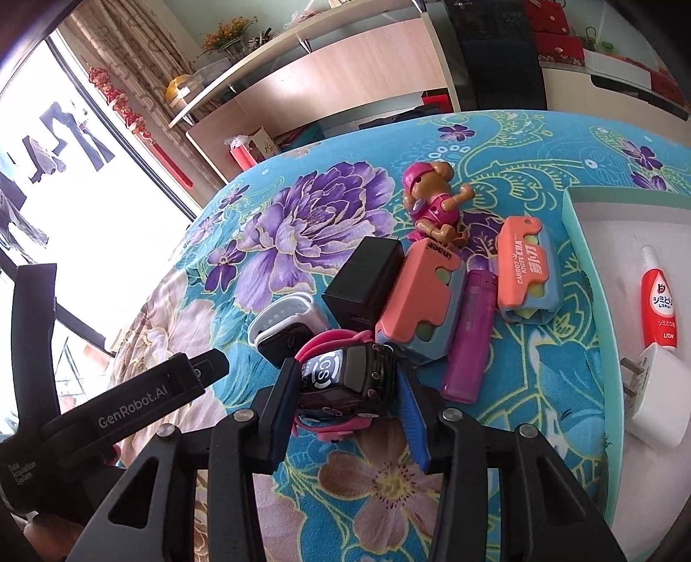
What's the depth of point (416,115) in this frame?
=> approx. 79 centimeters
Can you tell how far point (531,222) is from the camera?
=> approx. 14 centimeters
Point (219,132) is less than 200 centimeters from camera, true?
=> yep
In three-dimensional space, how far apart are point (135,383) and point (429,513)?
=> approx. 14 centimeters
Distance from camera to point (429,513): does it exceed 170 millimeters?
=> nope
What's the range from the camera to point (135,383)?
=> approx. 8 centimeters
